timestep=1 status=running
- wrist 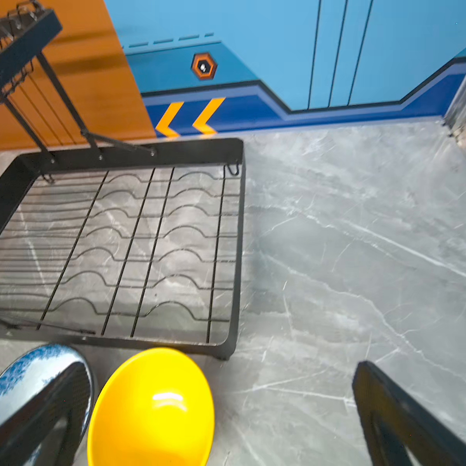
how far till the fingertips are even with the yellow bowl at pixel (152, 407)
The along-axis distance from the fingertips to the yellow bowl at pixel (152, 407) works out to 9.7 cm.

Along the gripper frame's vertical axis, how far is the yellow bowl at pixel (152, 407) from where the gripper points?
The tool-frame vertical offset from the gripper line to the yellow bowl at pixel (152, 407) comes out to 18.4 cm down.

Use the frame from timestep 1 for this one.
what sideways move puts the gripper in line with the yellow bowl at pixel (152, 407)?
The lateral shift required before the jaws line up with the yellow bowl at pixel (152, 407) is 7.1 cm to the left.

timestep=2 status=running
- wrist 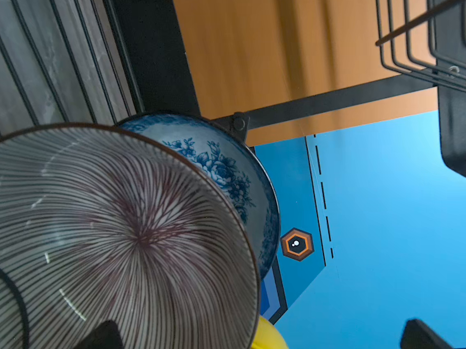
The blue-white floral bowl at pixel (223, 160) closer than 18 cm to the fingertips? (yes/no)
yes

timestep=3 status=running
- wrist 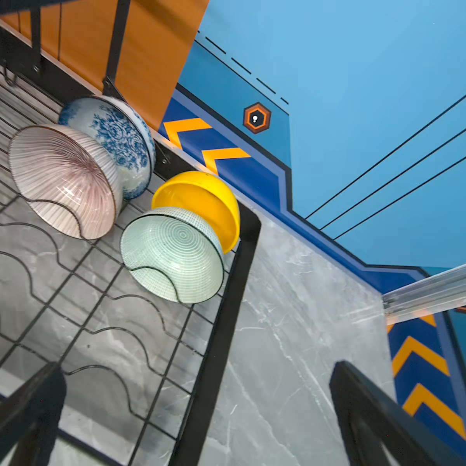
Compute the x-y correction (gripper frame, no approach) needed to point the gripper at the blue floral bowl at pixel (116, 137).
For a straight-on approach to the blue floral bowl at pixel (116, 137), shift the end effector 10.5 cm to the left and 3.1 cm up.

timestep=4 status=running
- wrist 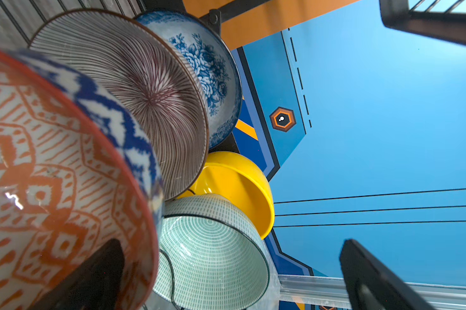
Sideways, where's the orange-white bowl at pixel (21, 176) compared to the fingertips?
To line the gripper up with the orange-white bowl at pixel (21, 176), it needs to move 9.7 cm to the left.

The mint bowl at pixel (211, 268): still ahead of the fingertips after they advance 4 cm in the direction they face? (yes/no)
yes

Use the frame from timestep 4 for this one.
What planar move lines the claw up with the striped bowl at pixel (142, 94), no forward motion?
Before approaching the striped bowl at pixel (142, 94), the arm must first move 7.1 cm to the left and 3.5 cm up.

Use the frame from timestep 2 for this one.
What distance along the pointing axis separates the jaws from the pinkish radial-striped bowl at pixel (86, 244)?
Along the gripper's pointing direction, the pinkish radial-striped bowl at pixel (86, 244) lies ahead of the fingertips by 4.5 cm.

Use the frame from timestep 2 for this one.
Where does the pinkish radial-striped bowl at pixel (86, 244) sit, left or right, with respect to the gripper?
To bring the tool in line with the pinkish radial-striped bowl at pixel (86, 244), nudge it left.

